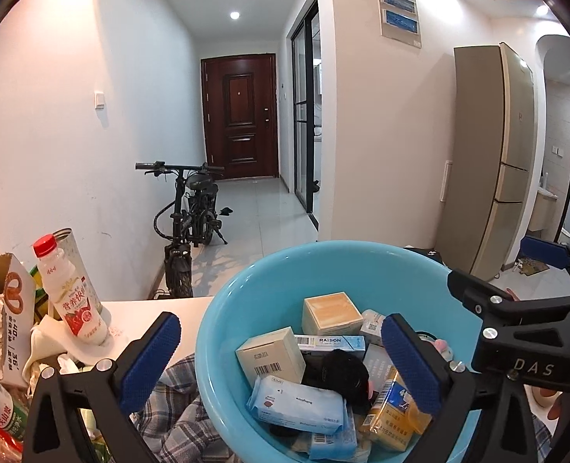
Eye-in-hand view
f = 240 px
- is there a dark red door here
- yes
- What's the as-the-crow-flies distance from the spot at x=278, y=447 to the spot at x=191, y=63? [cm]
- ~354 cm
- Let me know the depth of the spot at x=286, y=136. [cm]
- ~315 cm
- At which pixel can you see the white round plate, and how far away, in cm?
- white round plate not visible
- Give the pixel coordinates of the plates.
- plates not found
